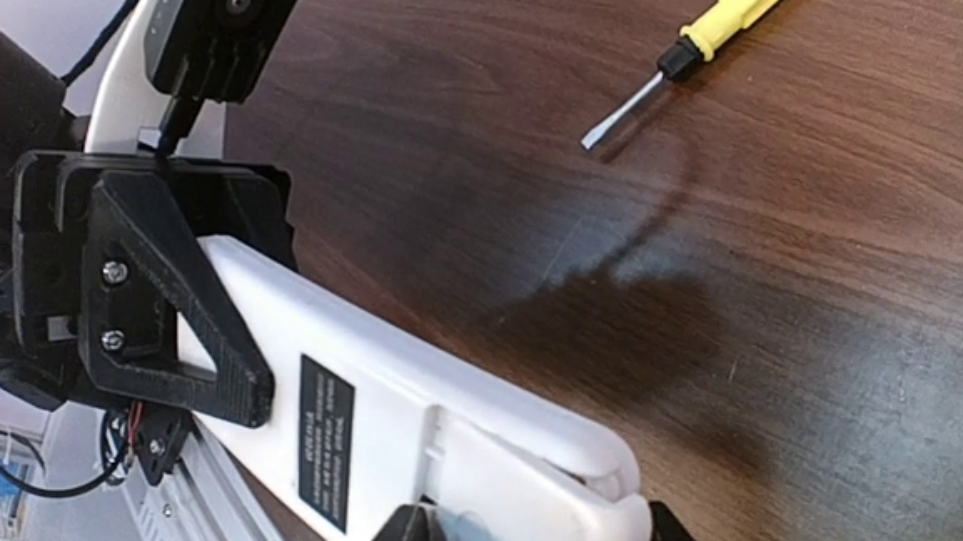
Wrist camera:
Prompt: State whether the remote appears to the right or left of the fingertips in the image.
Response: left

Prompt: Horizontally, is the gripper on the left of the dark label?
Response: no

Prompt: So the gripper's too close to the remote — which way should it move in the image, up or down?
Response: down

